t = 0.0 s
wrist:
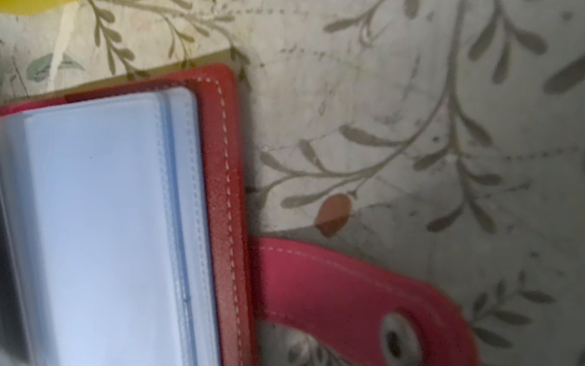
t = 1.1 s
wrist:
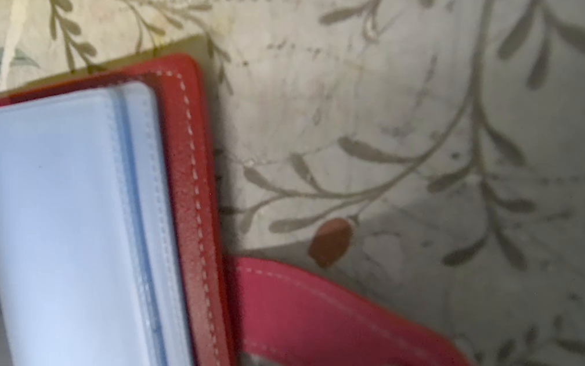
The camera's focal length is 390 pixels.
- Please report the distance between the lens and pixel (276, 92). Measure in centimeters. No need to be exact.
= 8
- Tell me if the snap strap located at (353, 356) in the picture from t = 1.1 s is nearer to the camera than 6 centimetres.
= no
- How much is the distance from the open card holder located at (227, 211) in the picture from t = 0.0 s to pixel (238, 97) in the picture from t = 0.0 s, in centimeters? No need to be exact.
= 3
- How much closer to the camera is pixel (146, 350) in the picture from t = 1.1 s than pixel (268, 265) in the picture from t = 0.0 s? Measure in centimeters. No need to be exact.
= 2
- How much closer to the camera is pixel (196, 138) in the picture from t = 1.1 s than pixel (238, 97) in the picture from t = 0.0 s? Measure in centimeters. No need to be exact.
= 2
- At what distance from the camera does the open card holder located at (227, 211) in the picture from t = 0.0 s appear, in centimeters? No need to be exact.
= 10
